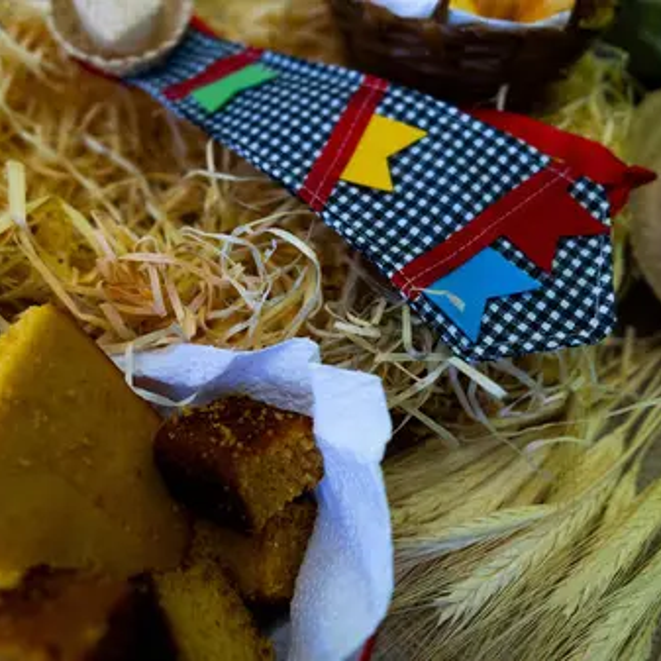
Tell me how far into the scene the cornbread slice near (26, 467) sits, measured from the camera.
12.1 in.
Quick one: depth of pixel (303, 201)?
16.6 in.
What's the straight distance from the checkered fabric bunting near (422, 195) over to the cornbread slice near (26, 467)?
7.2 in.
What depth does the camera see the checkered fabric bunting near (422, 195) at?
16.3 in.
